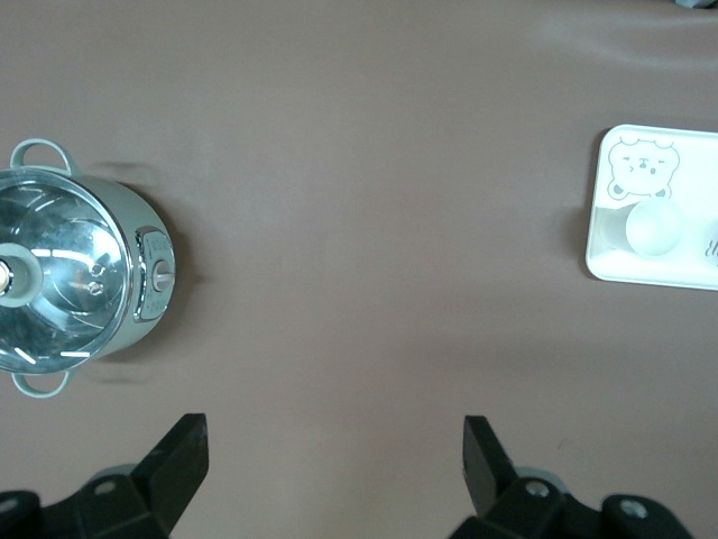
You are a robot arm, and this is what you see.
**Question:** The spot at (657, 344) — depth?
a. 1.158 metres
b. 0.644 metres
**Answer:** b. 0.644 metres

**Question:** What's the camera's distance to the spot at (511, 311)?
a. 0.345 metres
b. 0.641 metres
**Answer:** b. 0.641 metres

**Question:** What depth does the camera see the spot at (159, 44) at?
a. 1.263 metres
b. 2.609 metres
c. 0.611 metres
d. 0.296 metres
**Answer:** c. 0.611 metres

